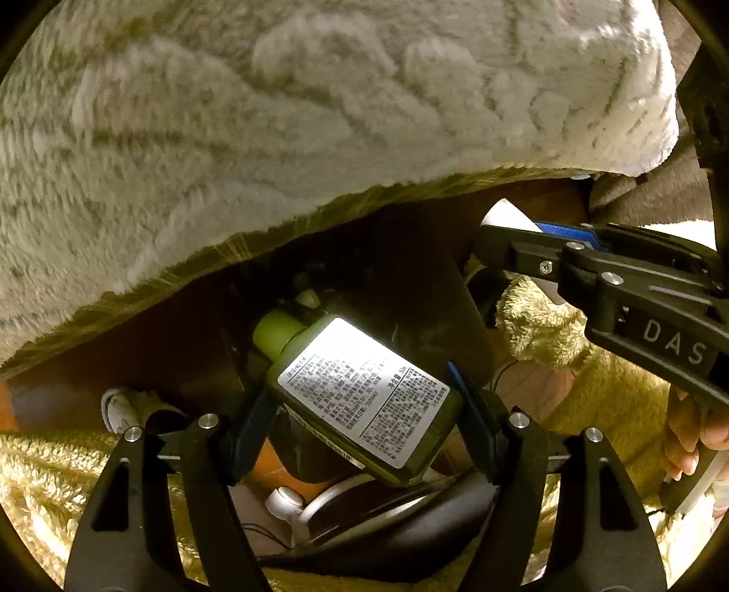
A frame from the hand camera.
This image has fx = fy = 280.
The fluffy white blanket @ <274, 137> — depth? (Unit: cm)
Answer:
~5.1 centimetres
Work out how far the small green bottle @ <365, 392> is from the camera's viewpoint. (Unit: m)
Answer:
~0.089 metres
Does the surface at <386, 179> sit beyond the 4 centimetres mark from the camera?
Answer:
yes
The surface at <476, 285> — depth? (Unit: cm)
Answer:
~45.5 centimetres
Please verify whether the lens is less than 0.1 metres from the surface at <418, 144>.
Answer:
yes
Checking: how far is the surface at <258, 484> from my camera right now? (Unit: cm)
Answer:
~33.0 centimetres
